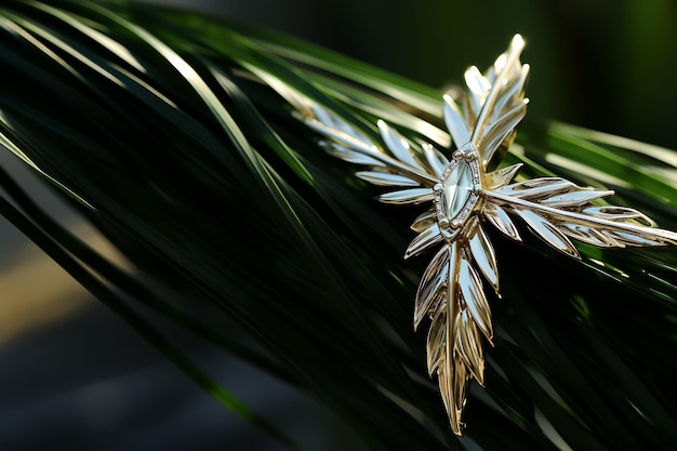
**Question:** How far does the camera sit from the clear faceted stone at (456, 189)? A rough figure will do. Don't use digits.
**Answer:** nineteen centimetres

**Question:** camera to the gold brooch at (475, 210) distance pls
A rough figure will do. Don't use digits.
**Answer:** eighteen centimetres

